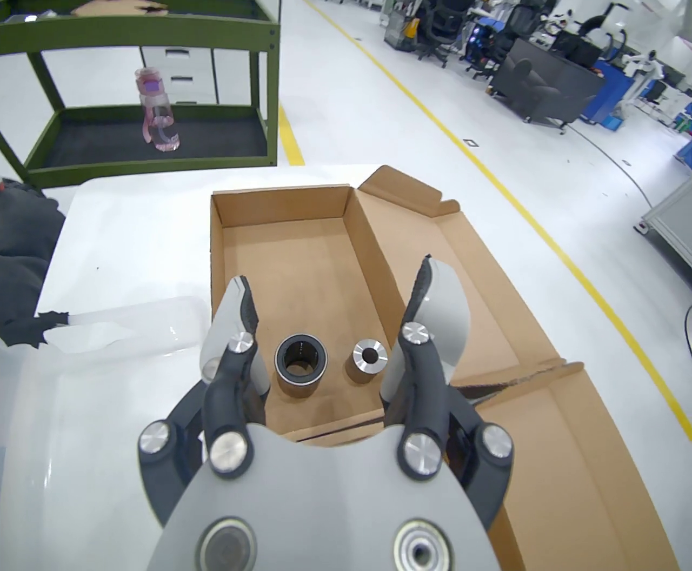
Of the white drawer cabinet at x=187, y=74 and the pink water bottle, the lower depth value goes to the pink water bottle.
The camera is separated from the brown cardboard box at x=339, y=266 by 40.5 cm.
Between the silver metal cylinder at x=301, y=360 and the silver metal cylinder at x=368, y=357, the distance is 7.8 cm.
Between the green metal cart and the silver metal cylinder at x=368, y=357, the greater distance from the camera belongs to the green metal cart.
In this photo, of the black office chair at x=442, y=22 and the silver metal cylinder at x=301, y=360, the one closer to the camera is the silver metal cylinder.
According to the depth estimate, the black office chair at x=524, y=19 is 248.6 cm from the camera.
